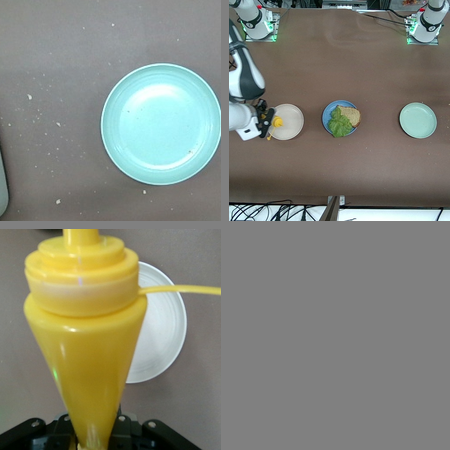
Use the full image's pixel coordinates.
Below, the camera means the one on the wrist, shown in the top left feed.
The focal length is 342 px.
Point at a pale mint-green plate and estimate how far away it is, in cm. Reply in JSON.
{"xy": [163, 124], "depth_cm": 57.4}
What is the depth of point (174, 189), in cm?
59.7
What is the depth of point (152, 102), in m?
0.568
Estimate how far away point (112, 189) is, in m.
0.595
